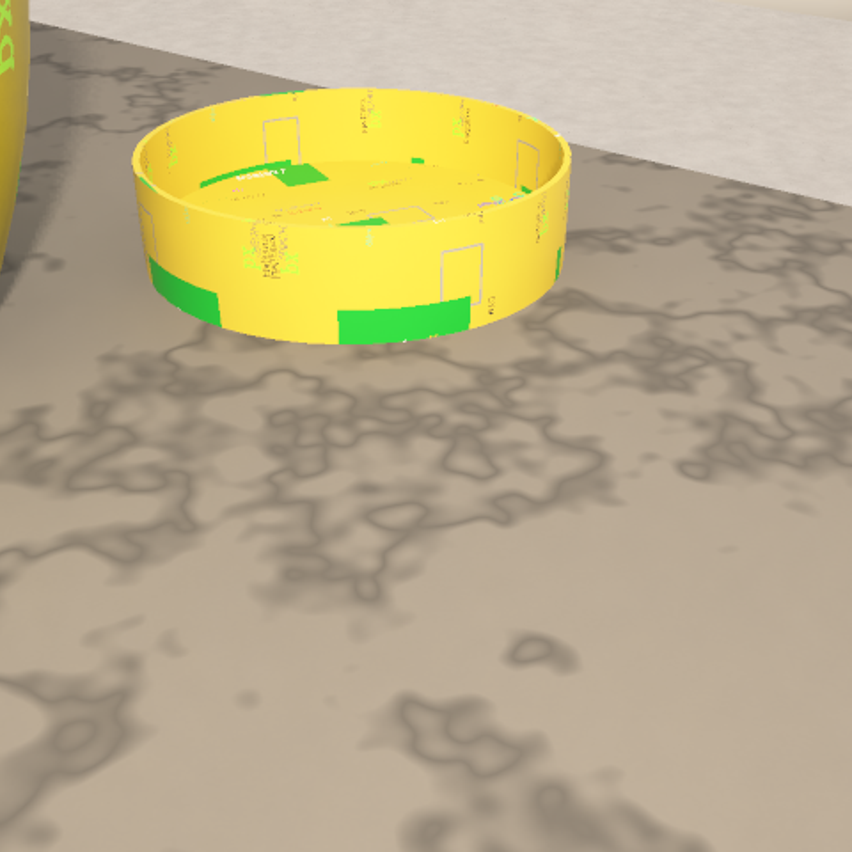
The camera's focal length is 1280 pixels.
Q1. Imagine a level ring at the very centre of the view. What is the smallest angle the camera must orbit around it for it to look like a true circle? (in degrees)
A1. 60

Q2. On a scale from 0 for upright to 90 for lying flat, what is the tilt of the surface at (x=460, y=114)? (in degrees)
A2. 0

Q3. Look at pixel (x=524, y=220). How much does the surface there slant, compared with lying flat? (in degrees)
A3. 90

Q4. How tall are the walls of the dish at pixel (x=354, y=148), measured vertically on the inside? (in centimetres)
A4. 2

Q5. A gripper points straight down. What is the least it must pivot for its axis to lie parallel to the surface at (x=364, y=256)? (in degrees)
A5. 0

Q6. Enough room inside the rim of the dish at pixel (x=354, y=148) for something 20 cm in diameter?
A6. No.

